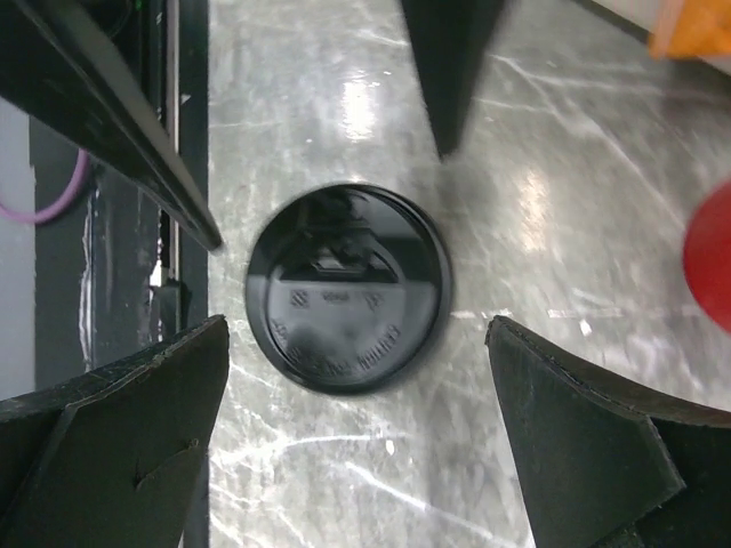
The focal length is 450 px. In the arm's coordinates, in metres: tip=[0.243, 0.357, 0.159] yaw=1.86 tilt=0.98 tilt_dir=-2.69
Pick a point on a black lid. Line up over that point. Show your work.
Black lid: pixel (348, 290)
Where the gripper would land: (375, 324)
Offset right in the image ~ -0.011 m
Offset up in the image ~ 0.013 m
Image right, in the arm's axes = (cos(yaw), sin(yaw)) = (cos(1.86), sin(1.86)) = (-0.285, 0.958)
Image up, in the arm's axes = (-sin(yaw), cos(yaw)) = (-0.958, -0.285)
Move = offset right * image right + offset up * image up = -0.011 * (-0.285, 0.958) + 0.013 * (-0.958, -0.285) = (-0.009, -0.014) m
New position = tip + move = (0.243, 0.357) + (-0.009, -0.014) = (0.234, 0.343) m
Length of the move = sqrt((-0.009)**2 + (-0.014)**2) = 0.017 m
Lined up already (within 0.02 m)? 0.017 < 0.02, so yes
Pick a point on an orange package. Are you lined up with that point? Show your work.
Orange package: pixel (691, 27)
Where the gripper would land: (375, 324)
Offset right in the image ~ 0.138 m
Offset up in the image ~ 0.136 m
Image right, in the arm's axes = (cos(yaw), sin(yaw)) = (cos(1.86), sin(1.86)) = (-0.285, 0.958)
Image up, in the arm's axes = (-sin(yaw), cos(yaw)) = (-0.958, -0.285)
Move = offset right * image right + offset up * image up = 0.138 * (-0.285, 0.958) + 0.136 * (-0.958, -0.285) = (-0.170, 0.093) m
New position = tip + move = (0.243, 0.357) + (-0.170, 0.093) = (0.073, 0.450) m
Length of the move = sqrt((-0.170)**2 + 0.093**2) = 0.194 m
Lined up (within 0.02 m)? 0.194 >= 0.02, so no
